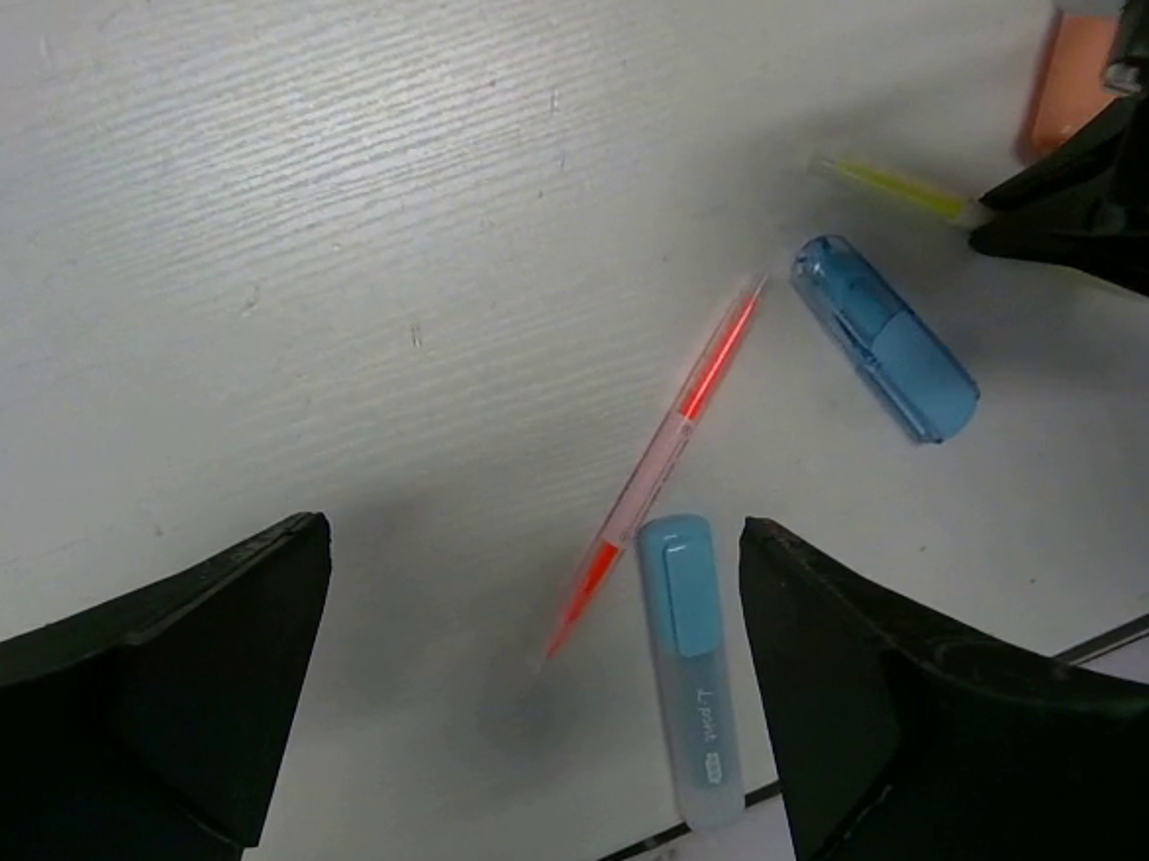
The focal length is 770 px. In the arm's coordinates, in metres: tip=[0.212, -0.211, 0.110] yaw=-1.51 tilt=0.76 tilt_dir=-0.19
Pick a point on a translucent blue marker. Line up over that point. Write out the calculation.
Translucent blue marker: at (675, 546)
Spot straight below the gripper: (470, 451)
Offset right in the picture ≈ 0.065 m
Offset up in the picture ≈ -0.032 m
Picture right, in the arm's axes = (cos(yaw), sin(yaw)) = (cos(-1.51), sin(-1.51)) = (0.061, -0.998)
Picture up, in the arm's axes = (-sin(yaw), cos(yaw)) = (0.998, 0.061)
Move = offset right * picture right + offset up * picture up = 0.065 * (0.061, -0.998) + (-0.032) * (0.998, 0.061) = (-0.028, -0.067) m
New position = tip + move = (0.212, -0.211) + (-0.028, -0.067) = (0.184, -0.278) m
Length of the move = sqrt((-0.028)^2 + (-0.067)^2) = 0.073 m
Already lined up (within 0.02 m)? 0.073 >= 0.02, so no
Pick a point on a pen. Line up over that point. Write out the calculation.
Pen: at (665, 448)
Spot straight below the gripper: (470, 451)
Offset right in the picture ≈ 0.065 m
Offset up in the picture ≈ -0.001 m
Picture right, in the arm's axes = (cos(yaw), sin(yaw)) = (cos(-1.51), sin(-1.51)) = (0.061, -0.998)
Picture up, in the arm's axes = (-sin(yaw), cos(yaw)) = (0.998, 0.061)
Move = offset right * picture right + offset up * picture up = 0.065 * (0.061, -0.998) + (-0.001) * (0.998, 0.061) = (0.003, -0.065) m
New position = tip + move = (0.212, -0.211) + (0.003, -0.065) = (0.215, -0.276) m
Length of the move = sqrt(0.003^2 + (-0.065)^2) = 0.065 m
Already lined up (within 0.02 m)? 0.065 >= 0.02, so no
